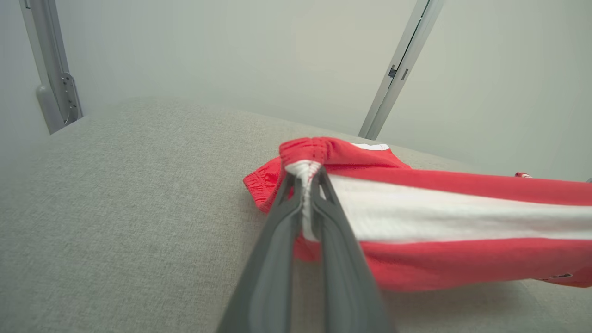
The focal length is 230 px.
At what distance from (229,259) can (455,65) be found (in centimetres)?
84.0

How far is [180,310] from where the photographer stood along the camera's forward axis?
0.16 m

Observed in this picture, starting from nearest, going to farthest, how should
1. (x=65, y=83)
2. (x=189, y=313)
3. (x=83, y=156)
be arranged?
(x=189, y=313) < (x=83, y=156) < (x=65, y=83)

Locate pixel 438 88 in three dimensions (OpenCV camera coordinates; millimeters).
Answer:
(473, -233, 732)

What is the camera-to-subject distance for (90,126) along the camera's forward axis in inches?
12.34

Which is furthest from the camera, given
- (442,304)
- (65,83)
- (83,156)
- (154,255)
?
(65,83)

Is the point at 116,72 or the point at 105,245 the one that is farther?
the point at 116,72

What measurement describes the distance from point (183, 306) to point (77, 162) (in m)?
0.21

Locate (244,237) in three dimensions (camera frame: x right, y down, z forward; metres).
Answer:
(-0.048, 0.075, 0.215)

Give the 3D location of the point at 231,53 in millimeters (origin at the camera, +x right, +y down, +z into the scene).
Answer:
(-188, -314, 667)

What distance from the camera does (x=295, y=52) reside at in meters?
0.67

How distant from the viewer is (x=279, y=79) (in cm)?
71.2

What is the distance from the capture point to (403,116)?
785 mm

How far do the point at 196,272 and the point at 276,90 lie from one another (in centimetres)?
63.1

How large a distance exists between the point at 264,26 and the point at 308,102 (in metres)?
0.26

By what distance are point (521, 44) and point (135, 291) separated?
1.06 meters

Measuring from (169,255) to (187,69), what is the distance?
2.153 feet

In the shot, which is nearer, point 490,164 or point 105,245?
point 105,245

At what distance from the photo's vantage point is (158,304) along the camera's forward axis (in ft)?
0.53

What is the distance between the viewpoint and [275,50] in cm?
66.4

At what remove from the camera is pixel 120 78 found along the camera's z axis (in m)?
0.70

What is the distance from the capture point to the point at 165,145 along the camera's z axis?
301 millimetres

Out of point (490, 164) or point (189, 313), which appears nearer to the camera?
point (189, 313)
